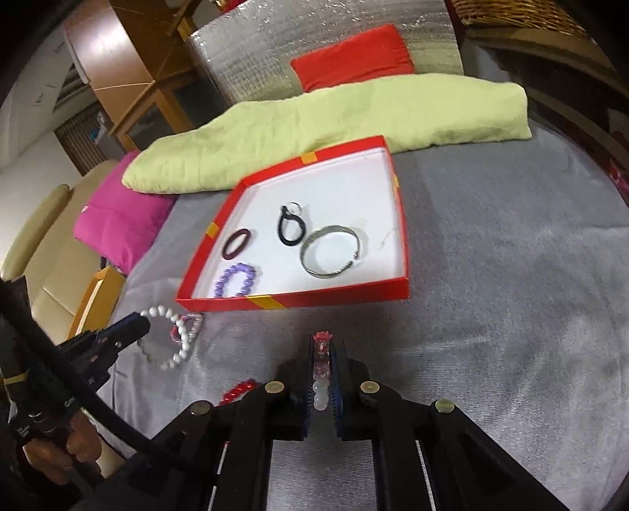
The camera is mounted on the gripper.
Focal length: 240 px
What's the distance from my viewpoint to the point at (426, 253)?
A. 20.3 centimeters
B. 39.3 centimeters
A
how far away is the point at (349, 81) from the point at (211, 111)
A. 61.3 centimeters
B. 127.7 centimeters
A
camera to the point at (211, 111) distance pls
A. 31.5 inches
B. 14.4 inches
A
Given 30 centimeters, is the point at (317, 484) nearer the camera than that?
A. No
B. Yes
B
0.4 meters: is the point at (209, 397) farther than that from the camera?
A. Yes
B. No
B
